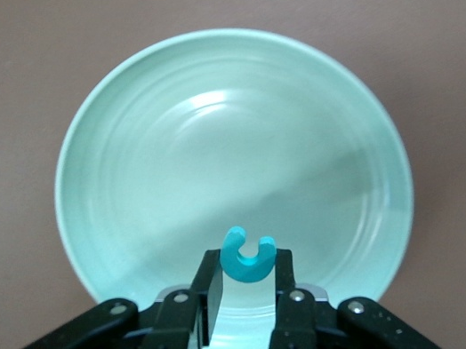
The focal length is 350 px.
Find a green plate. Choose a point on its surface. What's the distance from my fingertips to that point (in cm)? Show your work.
Where the fingertips would meet: pixel (247, 269), depth ≈ 16.4 cm
Green plate: pixel (159, 145), depth ≈ 20.3 cm
Forward = object depth − fingertip depth = 20.3 − 16.4 = 3.9 cm
Right of the fingertips ≈ -5.4 cm
Down from the fingertips ≈ -5.9 cm
Total distance = √(forward² + right² + down²) = √(3.9² + (-5.4)² + (-5.9)²) = 8.9 cm
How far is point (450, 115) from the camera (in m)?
0.202
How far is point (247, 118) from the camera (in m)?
0.199
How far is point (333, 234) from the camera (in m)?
0.209
